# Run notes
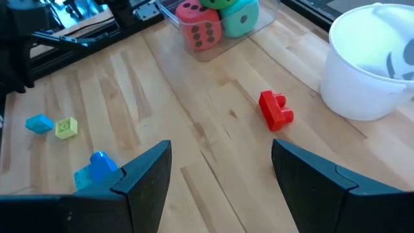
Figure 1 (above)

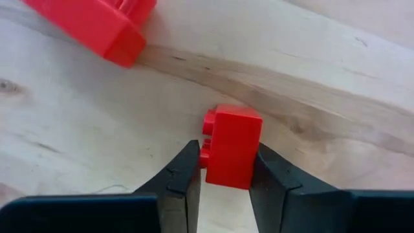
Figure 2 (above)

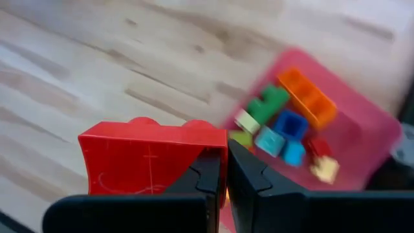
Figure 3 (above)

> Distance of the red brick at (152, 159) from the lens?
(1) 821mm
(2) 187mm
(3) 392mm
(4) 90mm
4
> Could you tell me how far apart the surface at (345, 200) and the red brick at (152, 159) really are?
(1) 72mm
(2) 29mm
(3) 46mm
1
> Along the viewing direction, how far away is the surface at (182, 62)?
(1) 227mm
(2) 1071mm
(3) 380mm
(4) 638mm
3
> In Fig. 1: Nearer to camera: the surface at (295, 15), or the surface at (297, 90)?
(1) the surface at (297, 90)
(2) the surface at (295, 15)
1
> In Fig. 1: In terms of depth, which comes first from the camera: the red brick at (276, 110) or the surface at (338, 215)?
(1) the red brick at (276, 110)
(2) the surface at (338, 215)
2
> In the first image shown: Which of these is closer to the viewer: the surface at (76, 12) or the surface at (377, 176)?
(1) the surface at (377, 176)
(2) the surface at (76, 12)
1
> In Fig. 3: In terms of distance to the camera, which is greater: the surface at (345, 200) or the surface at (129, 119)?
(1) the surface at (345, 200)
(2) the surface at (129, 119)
2
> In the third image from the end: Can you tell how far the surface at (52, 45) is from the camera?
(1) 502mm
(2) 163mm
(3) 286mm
1
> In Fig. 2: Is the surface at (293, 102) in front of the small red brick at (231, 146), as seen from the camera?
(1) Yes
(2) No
2
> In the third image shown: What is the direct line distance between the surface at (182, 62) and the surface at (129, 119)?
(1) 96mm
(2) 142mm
2
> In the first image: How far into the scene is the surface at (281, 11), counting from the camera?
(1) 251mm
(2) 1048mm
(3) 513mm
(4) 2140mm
3
